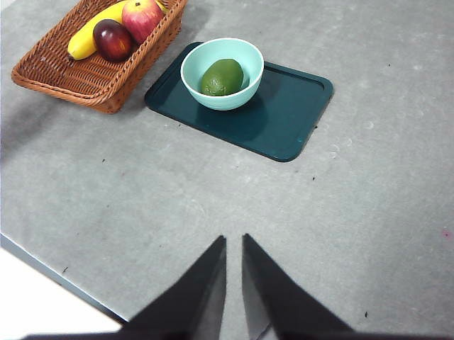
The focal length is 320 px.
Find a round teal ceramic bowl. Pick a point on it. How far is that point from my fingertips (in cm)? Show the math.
Where the fingertips would meet: at (235, 245), depth ~ 12.3 cm
Round teal ceramic bowl: at (247, 59), depth ~ 48.5 cm
Forward = object depth - fingertip depth = 48.5 - 12.3 = 36.2 cm
Right of the fingertips ~ 2.2 cm
Down from the fingertips ~ -19.7 cm
Straight-line distance = sqrt(forward**2 + right**2 + down**2) = sqrt(36.2**2 + 2.2**2 + (-19.7)**2) = 41.3 cm
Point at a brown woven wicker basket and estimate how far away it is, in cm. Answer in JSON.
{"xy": [64, 74], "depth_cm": 56.2}
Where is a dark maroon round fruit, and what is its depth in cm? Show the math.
Position in the image: (112, 40)
Opposite edges: (96, 46), (130, 34)
Size in the image = sqrt((130 - 96)**2 + (46 - 34)**2) = 36 px
True size ~ 5.9 cm
Distance from the camera = focal length * true size / size in the image = 320 * 5.9 / 36 = 52.4 cm
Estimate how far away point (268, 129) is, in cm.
46.3
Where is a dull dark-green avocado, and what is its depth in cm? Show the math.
Position in the image: (222, 77)
Opposite edges: (202, 77), (242, 77)
Size in the image = 242 - 202 = 40 px
True size ~ 5.9 cm
Distance from the camera = focal length * true size / size in the image = 320 * 5.9 / 40 = 47.2 cm
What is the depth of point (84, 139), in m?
0.496
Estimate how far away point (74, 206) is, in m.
0.436
